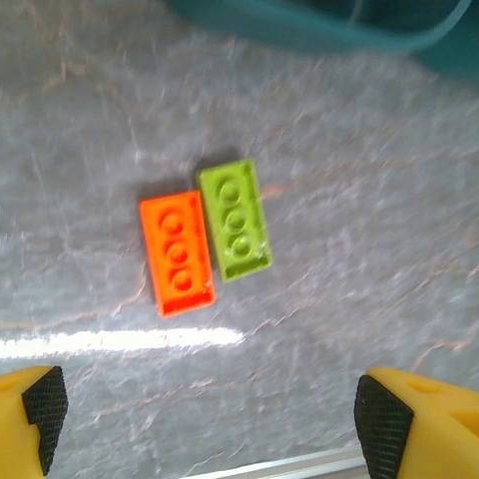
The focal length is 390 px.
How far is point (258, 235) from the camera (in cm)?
23.1
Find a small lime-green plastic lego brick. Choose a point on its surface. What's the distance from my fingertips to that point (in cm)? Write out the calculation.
Where the fingertips would meet: pixel (210, 385), depth: about 9.4 cm
Small lime-green plastic lego brick: pixel (229, 187), depth: about 22.0 cm
Forward = object depth - fingertip depth = 22.0 - 9.4 = 12.6 cm
Right of the fingertips: about 1.2 cm
Down from the fingertips: about -6.4 cm
Distance = sqrt(forward^2 + right^2 + down^2) = sqrt(12.6^2 + 1.2^2 + (-6.4)^2) = 14.2 cm
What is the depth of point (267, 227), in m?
0.24
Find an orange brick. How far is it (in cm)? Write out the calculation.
Location: (172, 219)
Edge pixels: (168, 195), (189, 309)
Apparent size = sqrt((189 - 168)^2 + (309 - 195)^2) = 116 px
True size: about 6.4 cm
Distance = focal length * true size / apparent size = 390 * 6.4 / 116 = 21.5 cm
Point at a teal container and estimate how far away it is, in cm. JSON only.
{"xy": [304, 25], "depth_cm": 15.7}
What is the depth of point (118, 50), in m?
0.20
